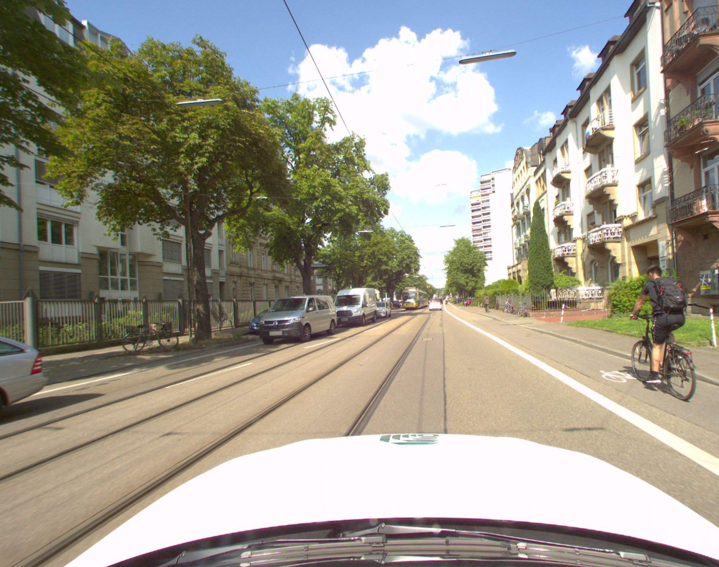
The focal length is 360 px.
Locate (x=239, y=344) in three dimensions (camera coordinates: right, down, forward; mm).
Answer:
(-5177, 2716, 16854)

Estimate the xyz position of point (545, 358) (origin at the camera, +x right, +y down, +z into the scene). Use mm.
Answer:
(4445, 1766, 8142)

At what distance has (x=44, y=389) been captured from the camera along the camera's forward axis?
6573 mm

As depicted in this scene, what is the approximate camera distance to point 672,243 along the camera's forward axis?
1613cm

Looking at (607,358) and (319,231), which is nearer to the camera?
(607,358)

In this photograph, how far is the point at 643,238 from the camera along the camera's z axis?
1847 centimetres

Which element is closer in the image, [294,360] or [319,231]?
[294,360]

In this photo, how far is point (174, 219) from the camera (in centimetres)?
1715

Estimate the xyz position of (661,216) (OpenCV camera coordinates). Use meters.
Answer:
(15.32, -3.37, 16.81)

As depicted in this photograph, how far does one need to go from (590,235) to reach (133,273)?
31.9m

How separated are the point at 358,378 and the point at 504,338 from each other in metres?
7.20

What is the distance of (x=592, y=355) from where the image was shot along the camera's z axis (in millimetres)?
8442

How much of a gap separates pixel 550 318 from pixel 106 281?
2752cm

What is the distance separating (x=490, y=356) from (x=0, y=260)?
74.4 feet

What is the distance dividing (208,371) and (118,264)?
20979mm

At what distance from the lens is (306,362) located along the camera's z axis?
31.4 feet

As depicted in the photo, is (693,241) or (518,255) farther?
(518,255)

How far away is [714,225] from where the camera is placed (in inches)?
535

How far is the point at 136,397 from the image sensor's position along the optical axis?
6872 millimetres

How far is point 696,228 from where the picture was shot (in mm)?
14493

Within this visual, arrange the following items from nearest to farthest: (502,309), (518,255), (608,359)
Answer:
(608,359) < (502,309) < (518,255)

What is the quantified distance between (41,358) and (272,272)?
3977cm

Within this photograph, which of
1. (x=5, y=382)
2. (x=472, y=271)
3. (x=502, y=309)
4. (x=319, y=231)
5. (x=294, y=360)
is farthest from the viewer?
(x=472, y=271)
